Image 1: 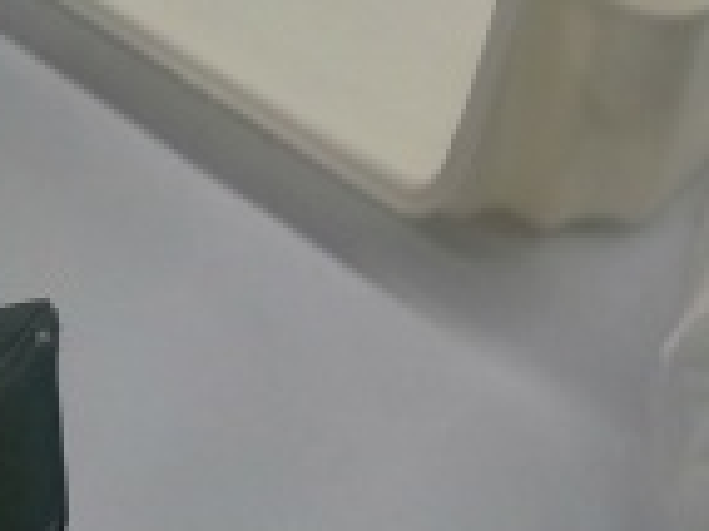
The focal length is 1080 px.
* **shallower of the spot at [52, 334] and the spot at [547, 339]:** The spot at [52, 334].
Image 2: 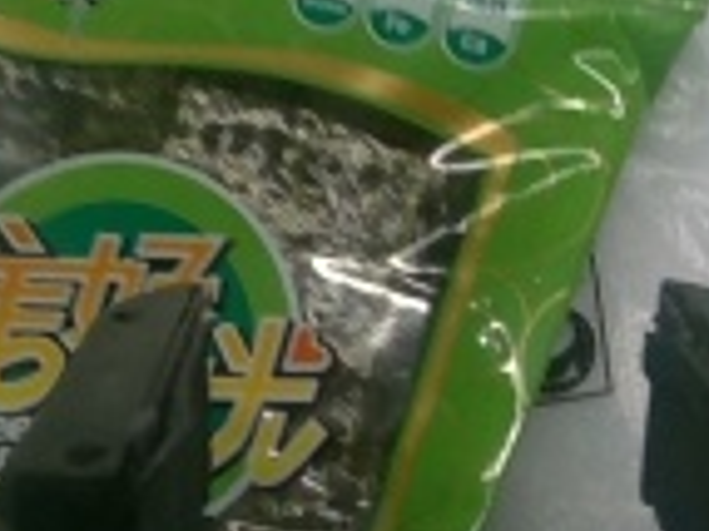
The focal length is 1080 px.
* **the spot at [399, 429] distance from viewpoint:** 13 cm.
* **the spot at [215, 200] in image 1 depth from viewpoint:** 27 cm.
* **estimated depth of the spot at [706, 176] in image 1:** 27 cm.
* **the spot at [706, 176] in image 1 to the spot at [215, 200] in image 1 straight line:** 12 cm.
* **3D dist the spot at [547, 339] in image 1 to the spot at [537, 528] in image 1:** 5 cm.
